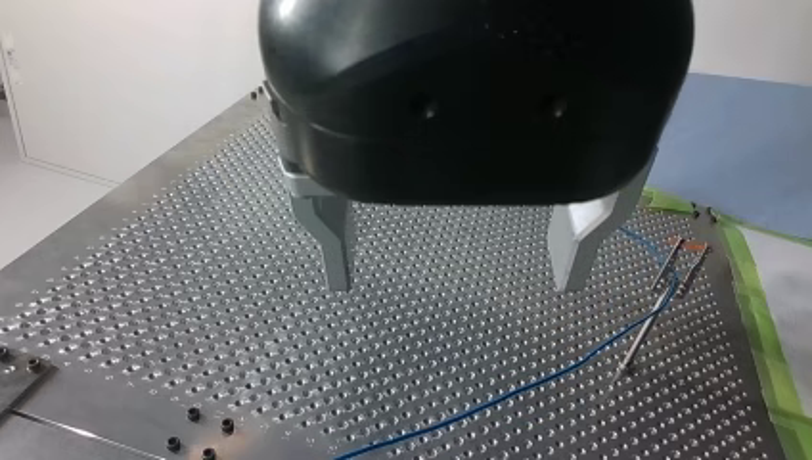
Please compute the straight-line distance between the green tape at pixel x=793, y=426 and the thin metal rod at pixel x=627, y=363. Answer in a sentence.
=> The Euclidean distance from the green tape at pixel x=793, y=426 to the thin metal rod at pixel x=627, y=363 measures 17.8 cm.
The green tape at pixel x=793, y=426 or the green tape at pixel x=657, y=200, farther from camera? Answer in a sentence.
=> Between the green tape at pixel x=657, y=200 and the green tape at pixel x=793, y=426, the one that lies farther from the camera is the green tape at pixel x=657, y=200.
